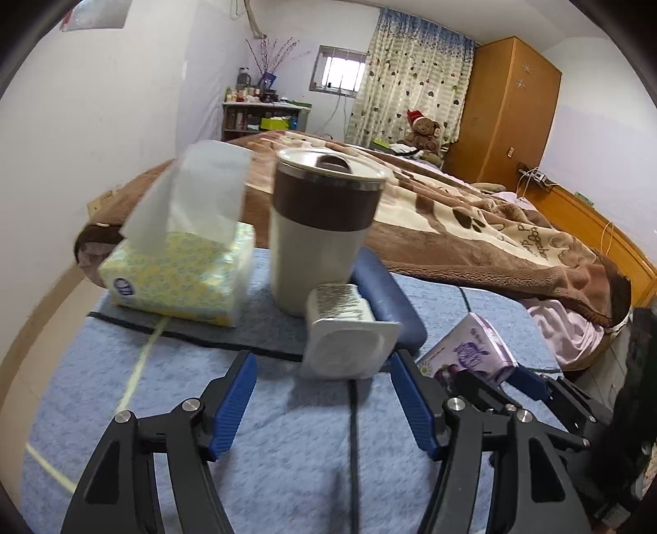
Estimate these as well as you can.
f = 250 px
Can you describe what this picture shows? Black gripper jaws with blue pads reach toward a tumbler, a pack of tissues and other small items on a blue cloth, with a bed and a wooden wardrobe behind.
I need to know: is the purple carton located at 472,349 nearer the camera than the dark blue case located at 386,296 is? (yes/no) yes
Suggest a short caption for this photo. Robot grippers facing bedroom clutter
In terms of distance to the camera, which is greater: the spot at 334,70 or the spot at 444,208? the spot at 334,70
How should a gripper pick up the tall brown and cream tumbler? Grip its sides gently, keeping it upright.
Which is closer to where the photo was taken from, the yellow tissue pack located at 181,279 or the brown blanket located at 472,214? the yellow tissue pack
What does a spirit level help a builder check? It shows whether a surface is perfectly horizontal or vertical.
